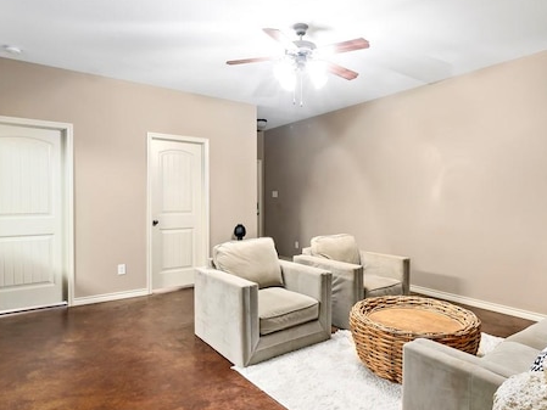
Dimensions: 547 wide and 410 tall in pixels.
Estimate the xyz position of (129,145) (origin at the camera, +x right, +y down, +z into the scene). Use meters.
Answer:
(-1.64, -0.69, 4.51)

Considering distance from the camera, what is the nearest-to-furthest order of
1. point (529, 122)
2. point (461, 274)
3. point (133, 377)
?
point (133, 377) < point (529, 122) < point (461, 274)

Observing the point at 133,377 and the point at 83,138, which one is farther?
the point at 83,138

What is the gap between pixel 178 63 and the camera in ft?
12.8

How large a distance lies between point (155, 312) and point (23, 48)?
2745mm

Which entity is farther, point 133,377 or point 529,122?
point 529,122

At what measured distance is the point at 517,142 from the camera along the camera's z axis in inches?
138

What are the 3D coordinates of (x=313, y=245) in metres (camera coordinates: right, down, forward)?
(0.42, 0.41, 3.80)

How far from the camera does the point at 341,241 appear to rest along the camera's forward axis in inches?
152

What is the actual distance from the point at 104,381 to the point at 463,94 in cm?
418

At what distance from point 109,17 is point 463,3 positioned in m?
2.60

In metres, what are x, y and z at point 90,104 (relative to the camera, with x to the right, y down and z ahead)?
(-1.97, -1.11, 4.30)

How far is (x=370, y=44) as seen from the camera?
3.26 m

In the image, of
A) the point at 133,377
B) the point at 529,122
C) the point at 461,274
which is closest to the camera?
the point at 133,377

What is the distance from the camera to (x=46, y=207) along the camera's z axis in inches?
165

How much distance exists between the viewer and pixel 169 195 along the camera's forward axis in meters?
4.86

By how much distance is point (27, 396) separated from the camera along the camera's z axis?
2.41 metres

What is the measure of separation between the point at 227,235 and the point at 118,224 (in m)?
1.36

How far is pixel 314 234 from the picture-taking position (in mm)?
6209

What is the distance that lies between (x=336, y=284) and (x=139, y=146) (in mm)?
2820

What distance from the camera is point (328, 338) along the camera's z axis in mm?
2990

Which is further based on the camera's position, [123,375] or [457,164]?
[457,164]

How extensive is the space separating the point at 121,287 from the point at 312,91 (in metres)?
3.29
